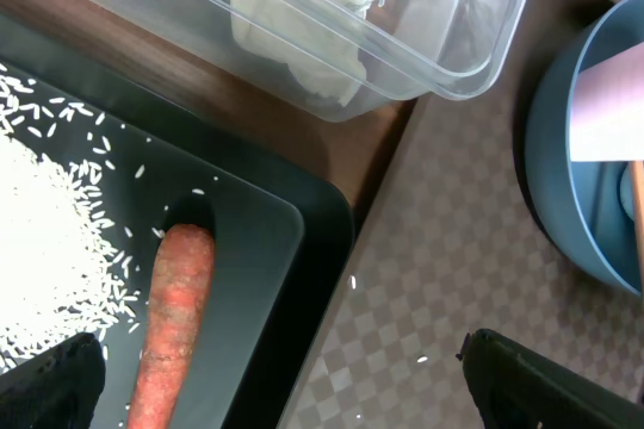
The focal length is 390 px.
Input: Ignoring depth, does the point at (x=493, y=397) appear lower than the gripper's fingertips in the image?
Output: Yes
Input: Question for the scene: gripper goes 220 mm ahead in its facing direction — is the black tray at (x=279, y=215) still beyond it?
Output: No
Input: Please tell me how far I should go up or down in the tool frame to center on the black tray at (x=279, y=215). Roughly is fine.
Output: Down by 22 mm
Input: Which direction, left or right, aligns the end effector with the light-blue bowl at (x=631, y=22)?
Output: Right
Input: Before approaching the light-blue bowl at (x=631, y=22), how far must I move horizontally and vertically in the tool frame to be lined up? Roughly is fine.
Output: Right by 242 mm, up by 75 mm
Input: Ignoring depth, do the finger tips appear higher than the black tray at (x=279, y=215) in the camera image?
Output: No
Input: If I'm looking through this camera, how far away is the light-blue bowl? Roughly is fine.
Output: 265 mm
